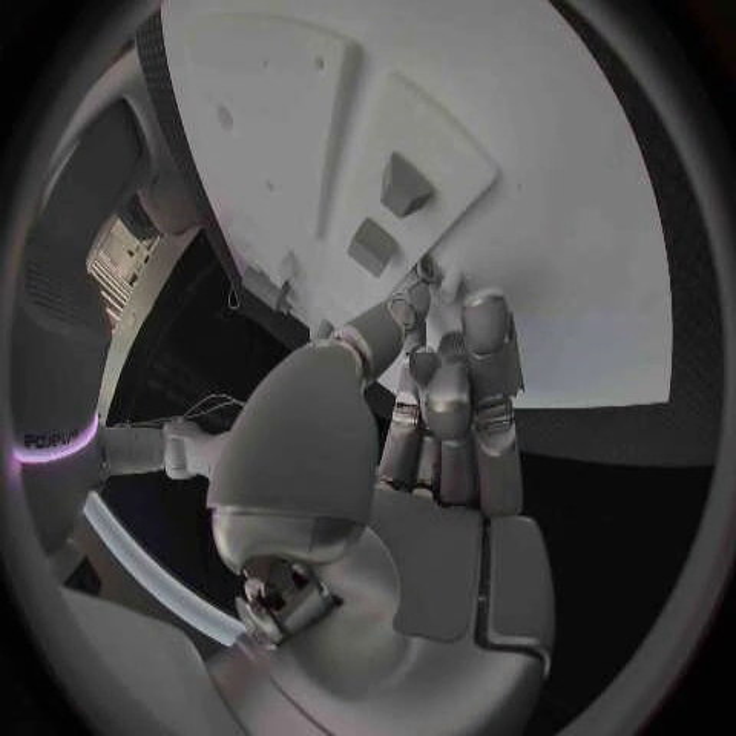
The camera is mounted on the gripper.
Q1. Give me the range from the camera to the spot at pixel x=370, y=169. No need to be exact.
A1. 0.08 metres.

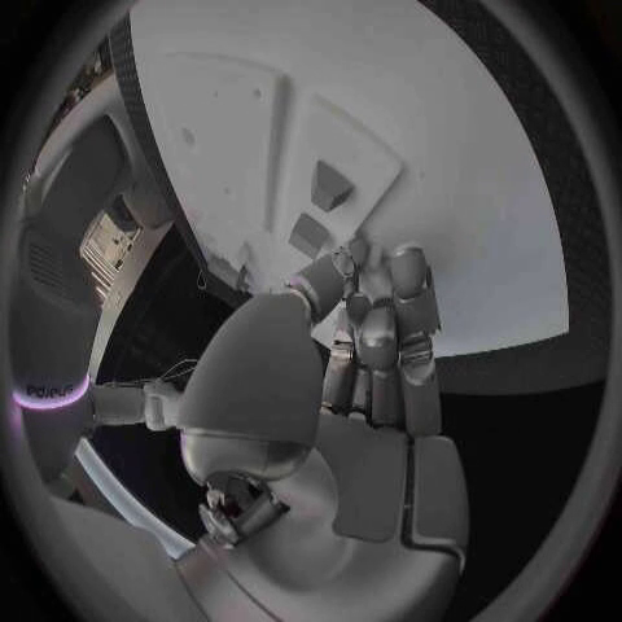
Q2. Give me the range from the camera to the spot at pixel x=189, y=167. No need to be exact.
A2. 0.13 metres.

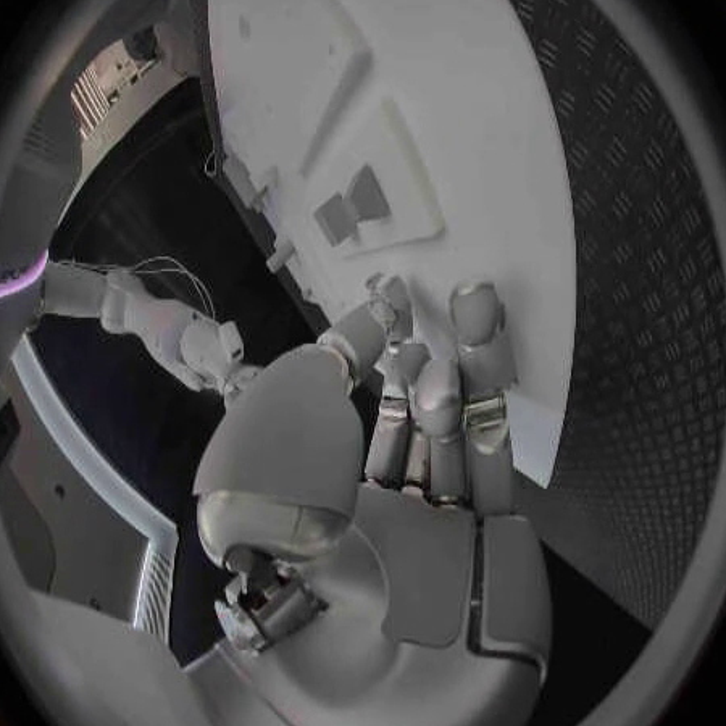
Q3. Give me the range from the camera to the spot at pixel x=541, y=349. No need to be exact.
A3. 0.08 metres.

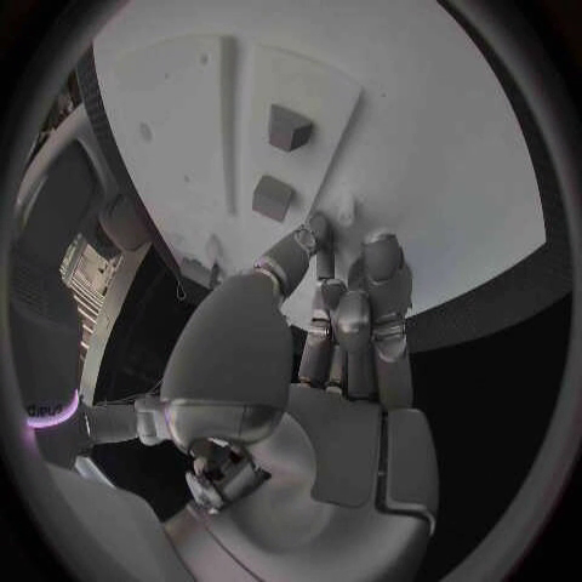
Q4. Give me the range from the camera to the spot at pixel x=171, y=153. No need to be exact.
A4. 0.09 metres.

